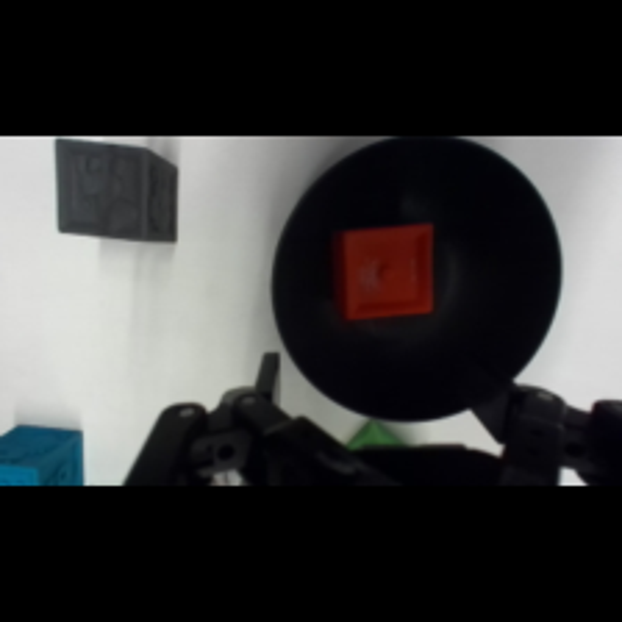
> Judging by the image, how wide do you think the red cube is, in centimeters? Write numbers in words.
Six centimetres
> Measure the straight-line distance from the red cube at 379,273 to the black bowl at 498,256. Give it in centimeters. Write numbers in words.
Nine centimetres
